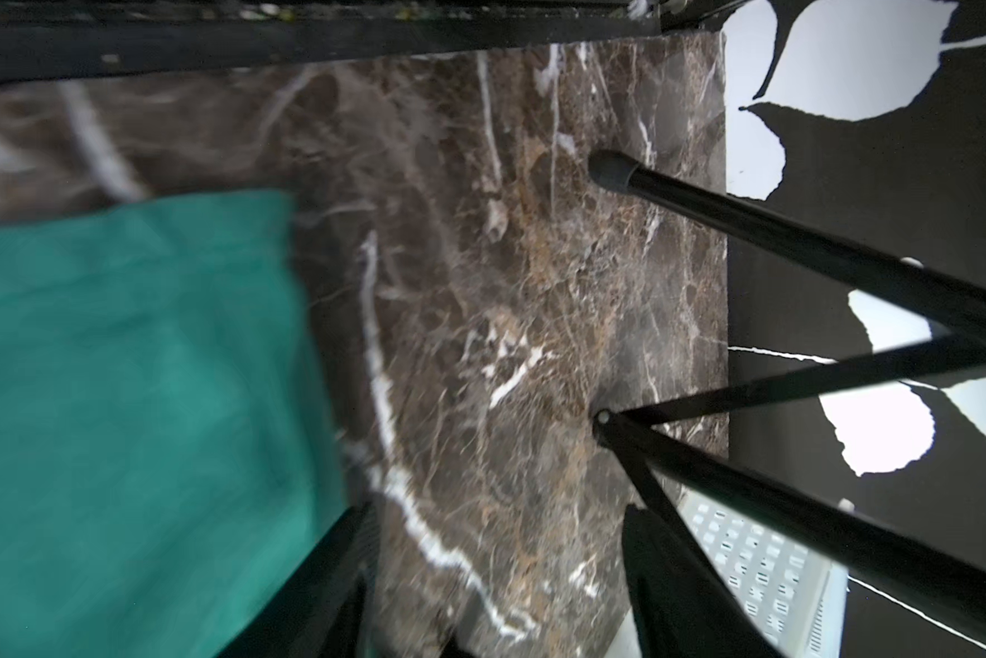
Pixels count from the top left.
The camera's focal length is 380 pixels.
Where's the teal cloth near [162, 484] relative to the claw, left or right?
Left!
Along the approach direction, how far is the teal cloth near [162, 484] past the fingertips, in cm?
0.6 centimeters ahead.
